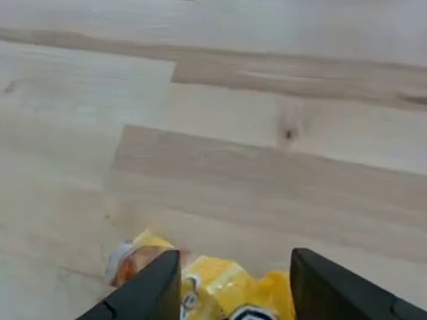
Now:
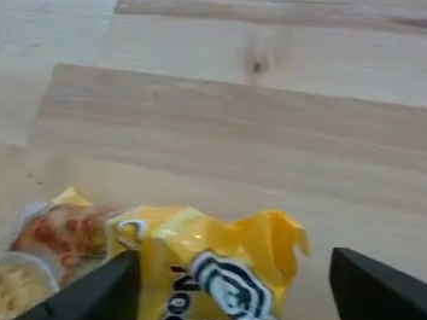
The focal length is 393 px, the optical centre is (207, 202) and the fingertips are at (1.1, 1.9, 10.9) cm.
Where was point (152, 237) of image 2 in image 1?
[205, 291]
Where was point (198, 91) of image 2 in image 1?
[240, 153]
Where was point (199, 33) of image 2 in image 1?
[241, 102]
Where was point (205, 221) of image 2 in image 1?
[245, 278]
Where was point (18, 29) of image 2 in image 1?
[92, 93]
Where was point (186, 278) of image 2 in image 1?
[228, 319]
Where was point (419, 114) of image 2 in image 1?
[417, 179]
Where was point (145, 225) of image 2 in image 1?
[200, 281]
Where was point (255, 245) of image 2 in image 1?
[280, 298]
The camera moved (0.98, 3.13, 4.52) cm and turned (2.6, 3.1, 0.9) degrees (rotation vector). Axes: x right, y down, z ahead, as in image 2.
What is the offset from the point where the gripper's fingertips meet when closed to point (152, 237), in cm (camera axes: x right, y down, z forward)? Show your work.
Same point in image 1: (205, 291)
Lens distortion: small
Corrected for the turn = (205, 291) rotated by (-2.6, -3.1, -0.9) degrees = (185, 310)
Disparity in y = 310 - 237 = 73 px
Pixels from centre = 310 - 202 = 108 px
Depth = (focal length * move down - pixels from centre * move ahead) / disparity = (393 * 3.13 - 108 * 4.52) / 73 = (1230.09 - 488.16) / 73 = 741.93 / 73 = 10.2 cm
Right of the camera = (x - centre x) * depth / focal length = (152 - 207) * 10.2 / 393 = -1.4 cm
Down from the camera = (y - centre y) * depth / focal length = (237 - 202) * 10.2 / 393 = 0.9 cm
From the fingertips = (right, down, depth) - fingertips = (-1.4, 0.9, 10.2) - (1.1, 1.9, 10.9) = (-2.5, -1.0, -0.7) cm
Is that point where the fingertips would close? maybe
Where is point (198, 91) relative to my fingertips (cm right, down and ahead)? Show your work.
Same point in image 1: (240, 153)
Lens distortion: small
Corrected for the turn = (240, 153) rotated by (-2.6, -3.1, -0.9) degrees = (218, 171)
Disparity in y = 171 - 91 = 80 px
Pixels from centre = 171 - 202 = -31 px
Depth = (focal length * move down - pixels from centre * move ahead) / disparity = (393 * 3.13 - (-31) * 4.52) / 80 = (1230.09 - (-140.12)) / 80 = 1370.21 / 80 = 17.1 cm
Right of the camera = (x - centre x) * depth / focal length = (198 - 207) * 17.1 / 393 = -0.4 cm
Down from the camera = (y - centre y) * depth / focal length = (91 - 202) * 17.1 / 393 = -4.8 cm
From the fingertips = (right, down, depth) - fingertips = (-0.4, -4.8, 17.1) - (1.1, 1.9, 10.9) = (-1.5, -6.7, 6.2) cm
Is that point where the fingertips would close? no
